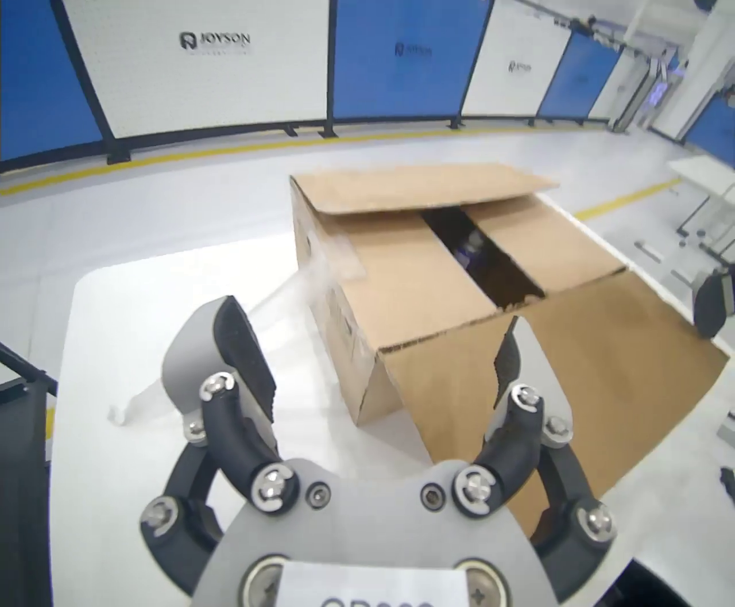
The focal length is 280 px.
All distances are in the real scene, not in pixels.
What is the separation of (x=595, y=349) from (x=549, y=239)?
0.155m

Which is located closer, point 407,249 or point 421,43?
point 407,249

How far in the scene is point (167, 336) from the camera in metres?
0.338

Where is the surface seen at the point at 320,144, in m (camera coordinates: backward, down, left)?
(-2.083, -1.229, 0.398)

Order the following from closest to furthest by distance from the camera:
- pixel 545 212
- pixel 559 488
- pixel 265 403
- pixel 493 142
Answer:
pixel 559 488 → pixel 265 403 → pixel 545 212 → pixel 493 142

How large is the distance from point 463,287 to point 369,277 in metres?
0.075

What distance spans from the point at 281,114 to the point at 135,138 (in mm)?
990

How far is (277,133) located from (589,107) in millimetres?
3892

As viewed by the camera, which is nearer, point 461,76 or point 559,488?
point 559,488

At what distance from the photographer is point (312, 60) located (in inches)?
71.25

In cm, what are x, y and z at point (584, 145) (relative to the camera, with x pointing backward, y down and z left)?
(-298.3, -182.3, -243.5)

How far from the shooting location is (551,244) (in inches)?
11.75

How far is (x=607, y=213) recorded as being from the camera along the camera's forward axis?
6.735ft

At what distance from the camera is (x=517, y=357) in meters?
0.102

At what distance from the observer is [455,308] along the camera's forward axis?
0.206m

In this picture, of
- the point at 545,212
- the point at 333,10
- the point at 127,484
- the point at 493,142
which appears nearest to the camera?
the point at 127,484

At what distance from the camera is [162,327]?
344mm

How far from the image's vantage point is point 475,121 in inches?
111.82

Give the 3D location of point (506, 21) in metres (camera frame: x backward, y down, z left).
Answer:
(-2.141, -2.414, -1.144)

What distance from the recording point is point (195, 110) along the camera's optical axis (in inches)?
67.86

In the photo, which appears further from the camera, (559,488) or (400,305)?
(400,305)

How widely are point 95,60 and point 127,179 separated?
63.8cm

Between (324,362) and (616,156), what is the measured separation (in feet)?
14.008
